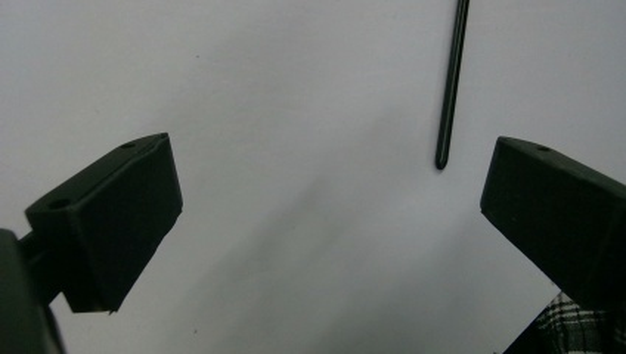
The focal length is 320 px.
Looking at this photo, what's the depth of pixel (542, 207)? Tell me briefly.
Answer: I'd say 7.5cm.
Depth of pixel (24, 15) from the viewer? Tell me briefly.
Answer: 18.5cm.
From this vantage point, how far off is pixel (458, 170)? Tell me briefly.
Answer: 15.3cm.
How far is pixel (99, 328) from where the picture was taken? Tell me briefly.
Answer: 15.0cm.
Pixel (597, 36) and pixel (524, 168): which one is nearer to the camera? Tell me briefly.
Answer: I'd say pixel (524, 168).
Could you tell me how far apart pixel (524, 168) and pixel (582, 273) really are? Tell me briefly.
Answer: My estimate is 2.6cm.
